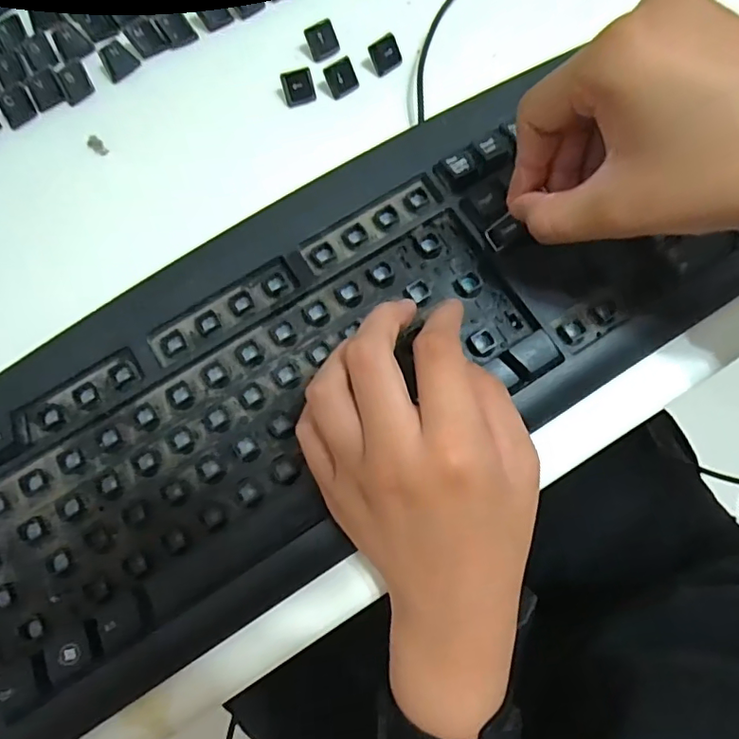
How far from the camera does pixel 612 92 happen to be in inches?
7.06

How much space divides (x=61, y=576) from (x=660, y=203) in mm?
285

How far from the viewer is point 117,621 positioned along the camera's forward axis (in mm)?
223

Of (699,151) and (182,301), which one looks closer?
(699,151)

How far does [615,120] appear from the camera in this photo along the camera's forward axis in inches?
7.24

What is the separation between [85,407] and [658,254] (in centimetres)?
28.5

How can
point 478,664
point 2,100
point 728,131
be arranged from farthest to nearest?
1. point 2,100
2. point 478,664
3. point 728,131

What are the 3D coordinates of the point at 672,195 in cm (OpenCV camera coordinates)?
(10.3, -5.9, 18.3)

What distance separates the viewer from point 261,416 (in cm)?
25.7

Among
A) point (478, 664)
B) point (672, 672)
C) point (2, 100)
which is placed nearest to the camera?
point (478, 664)

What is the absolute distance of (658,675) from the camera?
0.813 ft

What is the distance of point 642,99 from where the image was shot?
0.577 ft

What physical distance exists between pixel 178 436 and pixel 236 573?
6.8cm

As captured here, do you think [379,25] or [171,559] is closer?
[171,559]

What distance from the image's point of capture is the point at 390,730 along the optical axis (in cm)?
23.3

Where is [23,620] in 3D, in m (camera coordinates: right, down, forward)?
(-0.150, 0.108, 0.233)

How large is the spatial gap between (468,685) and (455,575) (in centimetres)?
5.3

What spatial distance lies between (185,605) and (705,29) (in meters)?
0.28

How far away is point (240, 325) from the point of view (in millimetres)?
267

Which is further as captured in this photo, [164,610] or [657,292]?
[657,292]

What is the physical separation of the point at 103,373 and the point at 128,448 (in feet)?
0.13

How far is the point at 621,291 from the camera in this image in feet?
0.89

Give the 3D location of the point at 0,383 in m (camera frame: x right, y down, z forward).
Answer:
(-0.178, 0.007, 0.259)
